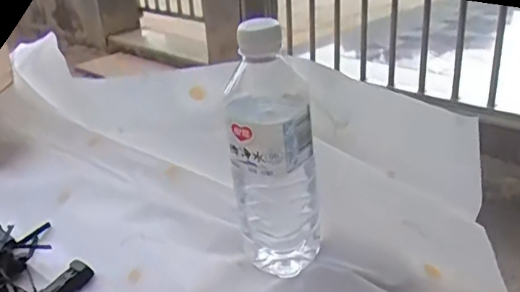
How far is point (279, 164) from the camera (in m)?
0.41
